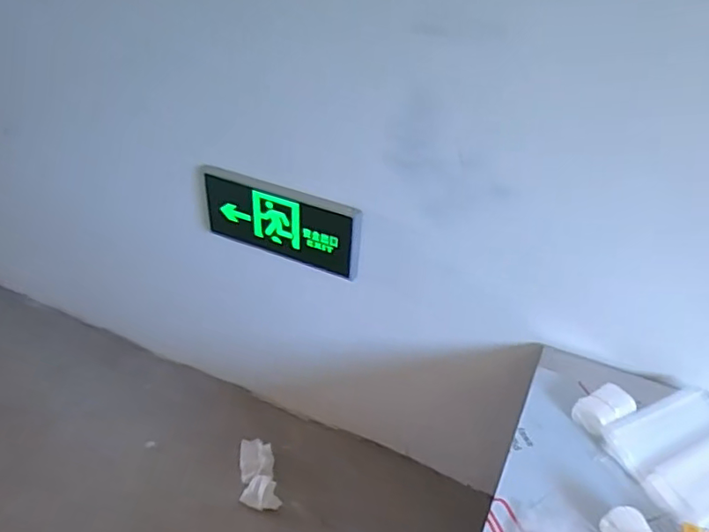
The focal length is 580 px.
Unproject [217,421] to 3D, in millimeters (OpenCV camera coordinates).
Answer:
(-316, 360, 1349)

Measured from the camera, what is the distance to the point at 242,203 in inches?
43.29

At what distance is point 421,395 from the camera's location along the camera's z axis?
1373mm

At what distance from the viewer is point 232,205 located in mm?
1107

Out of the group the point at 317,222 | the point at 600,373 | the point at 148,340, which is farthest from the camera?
the point at 148,340

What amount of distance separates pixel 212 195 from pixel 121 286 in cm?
88.3

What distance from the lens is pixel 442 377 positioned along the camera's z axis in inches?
54.50

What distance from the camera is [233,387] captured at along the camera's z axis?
1.48 metres

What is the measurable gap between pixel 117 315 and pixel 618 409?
1.38 m

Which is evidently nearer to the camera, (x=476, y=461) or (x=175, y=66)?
(x=476, y=461)

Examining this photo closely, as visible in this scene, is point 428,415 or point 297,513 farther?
point 428,415

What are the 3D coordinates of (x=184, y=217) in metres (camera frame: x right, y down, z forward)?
(-0.600, -0.169, 2.058)

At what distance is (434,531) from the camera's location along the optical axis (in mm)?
1248

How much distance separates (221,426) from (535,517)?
809 mm

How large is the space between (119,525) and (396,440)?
603mm

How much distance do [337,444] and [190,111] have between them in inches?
50.54

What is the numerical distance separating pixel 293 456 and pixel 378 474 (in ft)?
0.64

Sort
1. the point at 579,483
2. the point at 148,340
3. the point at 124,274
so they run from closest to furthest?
1. the point at 579,483
2. the point at 148,340
3. the point at 124,274

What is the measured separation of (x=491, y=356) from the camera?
1.35 metres

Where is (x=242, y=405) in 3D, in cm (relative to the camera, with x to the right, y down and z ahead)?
(-26.8, 33.5, 139.7)

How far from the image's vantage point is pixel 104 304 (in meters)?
1.75

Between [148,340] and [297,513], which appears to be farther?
[148,340]

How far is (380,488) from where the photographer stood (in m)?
1.29
